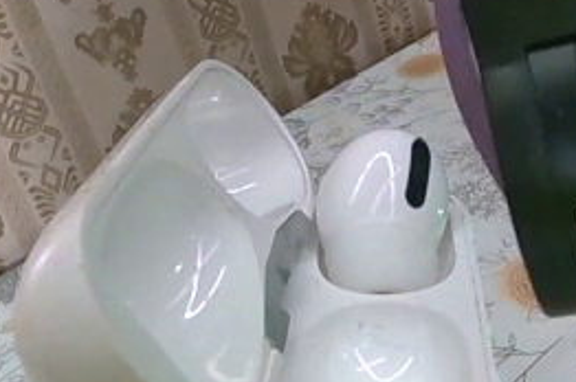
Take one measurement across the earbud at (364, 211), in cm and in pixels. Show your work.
Actual size ≈ 1.5 cm
Edges: (317, 211), (449, 211)
Size in the image = 449 − 317 = 132 px
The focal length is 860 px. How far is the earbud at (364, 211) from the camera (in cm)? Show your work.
Depth = focal length × actual size ÷ size in the image = 860 × 1.5 ÷ 132 = 9.8 cm
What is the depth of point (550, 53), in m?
0.108
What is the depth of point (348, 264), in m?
0.088
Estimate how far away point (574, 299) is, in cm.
11.8
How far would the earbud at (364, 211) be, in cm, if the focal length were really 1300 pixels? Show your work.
Depth = focal length × actual size ÷ size in the image = 1300 × 1.5 ÷ 132 = 14.8 cm
